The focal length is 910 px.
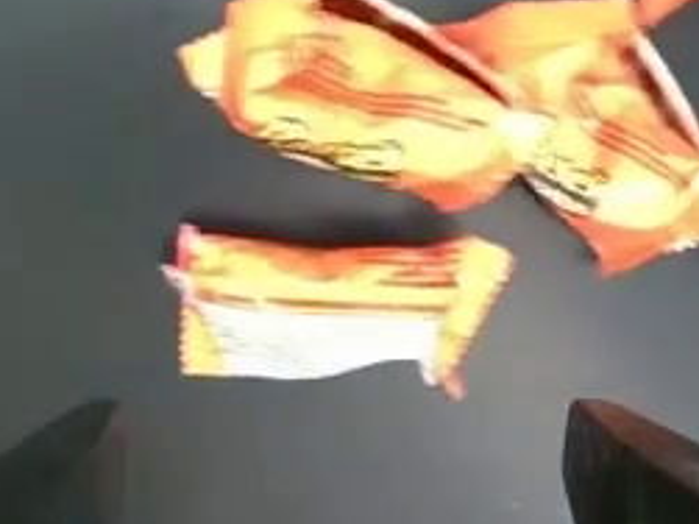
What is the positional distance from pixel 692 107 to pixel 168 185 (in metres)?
0.128

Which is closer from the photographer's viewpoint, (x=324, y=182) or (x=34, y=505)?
(x=34, y=505)

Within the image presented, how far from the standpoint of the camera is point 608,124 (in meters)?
0.197

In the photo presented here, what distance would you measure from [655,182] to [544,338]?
0.178ft

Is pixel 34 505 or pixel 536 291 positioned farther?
pixel 536 291

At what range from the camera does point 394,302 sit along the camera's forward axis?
20.0 centimetres

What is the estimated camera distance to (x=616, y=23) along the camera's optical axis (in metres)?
0.193

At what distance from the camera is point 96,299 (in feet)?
0.697

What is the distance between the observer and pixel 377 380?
23.2 centimetres

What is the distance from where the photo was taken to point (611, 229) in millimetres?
208

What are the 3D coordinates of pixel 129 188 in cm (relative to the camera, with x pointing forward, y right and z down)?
(20.7, -5.2, -1.7)

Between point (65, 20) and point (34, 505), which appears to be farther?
point (65, 20)

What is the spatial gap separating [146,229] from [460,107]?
78mm

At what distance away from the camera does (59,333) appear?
0.698ft

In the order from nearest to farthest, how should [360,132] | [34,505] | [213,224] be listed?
1. [34,505]
2. [360,132]
3. [213,224]

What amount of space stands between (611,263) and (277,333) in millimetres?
83

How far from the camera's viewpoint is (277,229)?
21.7cm

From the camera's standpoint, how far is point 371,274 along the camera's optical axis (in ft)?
0.660

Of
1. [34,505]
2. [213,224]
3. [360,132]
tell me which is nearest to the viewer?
[34,505]

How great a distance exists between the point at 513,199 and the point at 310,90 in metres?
0.065

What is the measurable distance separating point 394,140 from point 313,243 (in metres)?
0.041

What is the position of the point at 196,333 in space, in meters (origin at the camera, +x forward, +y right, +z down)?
(0.217, -0.038, 0.017)

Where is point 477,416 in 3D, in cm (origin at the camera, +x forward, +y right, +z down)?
(24.0, 3.3, 4.1)
